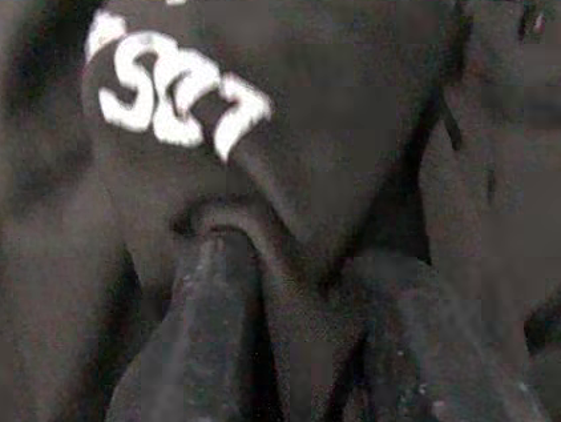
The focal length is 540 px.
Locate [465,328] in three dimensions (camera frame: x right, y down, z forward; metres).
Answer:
(0.024, 0.015, 0.068)

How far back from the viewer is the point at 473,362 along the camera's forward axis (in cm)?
6.3

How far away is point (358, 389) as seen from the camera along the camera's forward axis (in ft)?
0.27

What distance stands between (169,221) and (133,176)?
1.2 centimetres

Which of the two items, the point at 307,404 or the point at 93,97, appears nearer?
the point at 307,404

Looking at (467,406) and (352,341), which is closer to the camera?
(467,406)

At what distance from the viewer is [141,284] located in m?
0.10

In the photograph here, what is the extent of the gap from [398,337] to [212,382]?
2.5cm

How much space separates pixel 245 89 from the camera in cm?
11.1

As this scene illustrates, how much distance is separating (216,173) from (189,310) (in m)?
0.04

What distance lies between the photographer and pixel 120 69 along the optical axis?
0.376 ft

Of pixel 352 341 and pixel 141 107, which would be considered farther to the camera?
pixel 141 107

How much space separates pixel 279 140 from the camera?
0.350 ft

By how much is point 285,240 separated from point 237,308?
0.079 ft

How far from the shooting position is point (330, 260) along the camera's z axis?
100 millimetres

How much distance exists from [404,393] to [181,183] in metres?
0.06

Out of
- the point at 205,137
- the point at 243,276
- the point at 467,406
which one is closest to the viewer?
the point at 467,406

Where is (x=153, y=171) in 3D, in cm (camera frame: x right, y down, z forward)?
(-2.5, -0.8, 10.6)

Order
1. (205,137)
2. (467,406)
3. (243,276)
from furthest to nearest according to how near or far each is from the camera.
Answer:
(205,137) > (243,276) > (467,406)

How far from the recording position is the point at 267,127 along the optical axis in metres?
0.11

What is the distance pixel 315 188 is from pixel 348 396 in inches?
1.55

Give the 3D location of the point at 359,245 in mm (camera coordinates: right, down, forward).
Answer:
(16, 7, 109)

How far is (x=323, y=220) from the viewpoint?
0.10 meters
